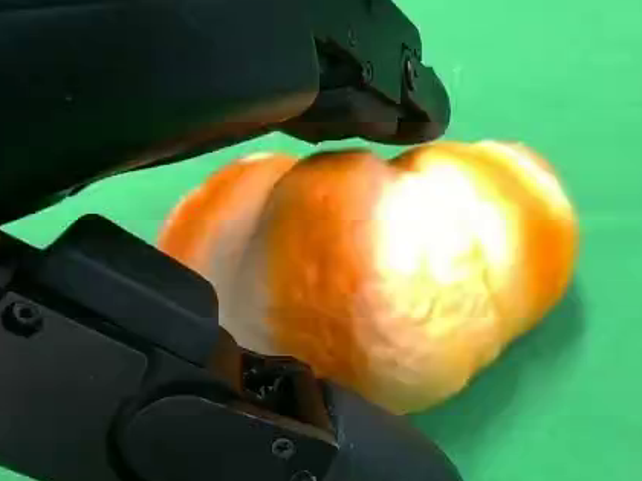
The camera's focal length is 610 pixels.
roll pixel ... x=399, y=271
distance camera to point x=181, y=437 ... 78 mm.
